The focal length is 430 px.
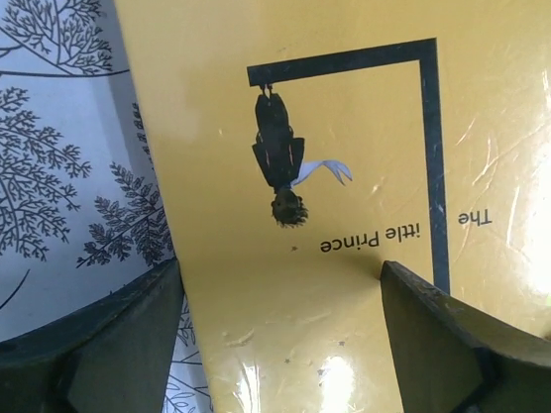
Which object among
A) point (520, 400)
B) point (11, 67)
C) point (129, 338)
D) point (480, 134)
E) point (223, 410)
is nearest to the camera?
point (520, 400)

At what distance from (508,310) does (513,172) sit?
0.054m

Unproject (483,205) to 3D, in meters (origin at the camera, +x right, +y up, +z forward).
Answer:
(0.073, 0.000, 0.146)

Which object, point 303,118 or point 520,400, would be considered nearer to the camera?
point 520,400

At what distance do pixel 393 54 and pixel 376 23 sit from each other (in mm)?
11

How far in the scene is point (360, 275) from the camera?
150 millimetres

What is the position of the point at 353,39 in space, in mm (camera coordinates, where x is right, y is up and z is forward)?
(24, 51, 130)

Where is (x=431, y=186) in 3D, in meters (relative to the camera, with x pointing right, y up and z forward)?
(0.053, 0.007, 0.143)

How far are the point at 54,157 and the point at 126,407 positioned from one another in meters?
0.074

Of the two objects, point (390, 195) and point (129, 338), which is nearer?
point (129, 338)

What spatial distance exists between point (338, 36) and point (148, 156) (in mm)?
73

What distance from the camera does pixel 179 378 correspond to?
15.8 cm

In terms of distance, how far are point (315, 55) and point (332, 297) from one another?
81mm

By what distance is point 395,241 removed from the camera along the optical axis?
0.147 meters

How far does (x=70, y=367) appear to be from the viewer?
0.238 feet

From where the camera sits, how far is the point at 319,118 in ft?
0.442

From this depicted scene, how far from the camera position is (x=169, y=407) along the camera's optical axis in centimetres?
15.6

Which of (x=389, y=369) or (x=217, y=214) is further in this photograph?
(x=389, y=369)

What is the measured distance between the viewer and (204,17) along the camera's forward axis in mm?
125

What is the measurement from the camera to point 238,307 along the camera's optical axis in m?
0.149

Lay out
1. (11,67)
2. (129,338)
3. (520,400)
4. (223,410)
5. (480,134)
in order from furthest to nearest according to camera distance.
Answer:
(223,410)
(480,134)
(11,67)
(129,338)
(520,400)

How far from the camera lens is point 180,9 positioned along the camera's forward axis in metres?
0.124

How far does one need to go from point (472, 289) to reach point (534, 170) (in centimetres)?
4.8
